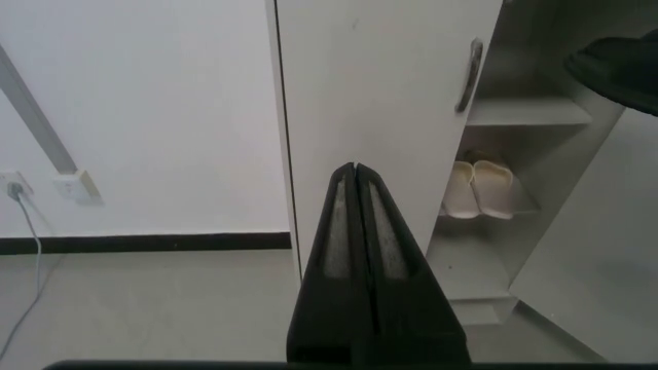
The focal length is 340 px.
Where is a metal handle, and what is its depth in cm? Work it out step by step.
Position in the image: (476, 44)
Edge pixels: (461, 112), (479, 39)
Span in the image = √((479 - 461)² + (112 - 39)²) = 75 px
Actual span ≈ 9.2 cm
Distance from the camera = focal length · actual span / span in the image = 340 · 9.2 / 75 = 41.7 cm
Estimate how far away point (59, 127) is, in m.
0.780
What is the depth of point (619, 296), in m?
0.613
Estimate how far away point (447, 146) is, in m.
0.495
